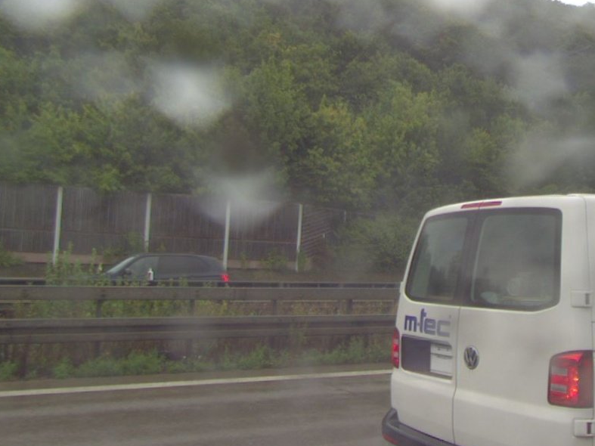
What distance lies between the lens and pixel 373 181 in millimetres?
45625

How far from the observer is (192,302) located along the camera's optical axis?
38.7 ft

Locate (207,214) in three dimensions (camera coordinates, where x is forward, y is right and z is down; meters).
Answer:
(37.24, -4.39, -0.39)

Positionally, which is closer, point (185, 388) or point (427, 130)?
point (185, 388)

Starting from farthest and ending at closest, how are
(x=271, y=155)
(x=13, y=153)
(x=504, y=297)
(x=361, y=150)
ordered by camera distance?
(x=361, y=150) → (x=271, y=155) → (x=13, y=153) → (x=504, y=297)

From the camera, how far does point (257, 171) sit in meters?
39.7

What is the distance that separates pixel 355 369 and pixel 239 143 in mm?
35229

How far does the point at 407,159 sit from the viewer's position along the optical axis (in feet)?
150

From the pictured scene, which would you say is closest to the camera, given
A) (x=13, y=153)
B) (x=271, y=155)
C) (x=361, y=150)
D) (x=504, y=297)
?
(x=504, y=297)

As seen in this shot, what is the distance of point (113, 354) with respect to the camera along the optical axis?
32.9ft

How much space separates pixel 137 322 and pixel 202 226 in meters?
26.8

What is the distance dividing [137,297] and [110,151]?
26.4 m

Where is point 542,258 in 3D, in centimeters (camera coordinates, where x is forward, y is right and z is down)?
(365, 123, 17)

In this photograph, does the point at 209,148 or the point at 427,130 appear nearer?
the point at 209,148

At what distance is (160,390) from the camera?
10.6 metres

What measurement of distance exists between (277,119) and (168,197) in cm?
707

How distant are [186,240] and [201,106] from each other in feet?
20.9

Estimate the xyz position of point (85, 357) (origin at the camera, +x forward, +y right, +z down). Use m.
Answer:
(9.80, -2.73, 1.68)

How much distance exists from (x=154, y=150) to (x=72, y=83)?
9437mm

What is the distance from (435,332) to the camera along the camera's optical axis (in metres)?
3.33

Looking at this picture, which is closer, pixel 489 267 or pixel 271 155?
pixel 489 267

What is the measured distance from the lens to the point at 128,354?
32.9 ft

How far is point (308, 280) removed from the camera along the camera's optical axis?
3839mm
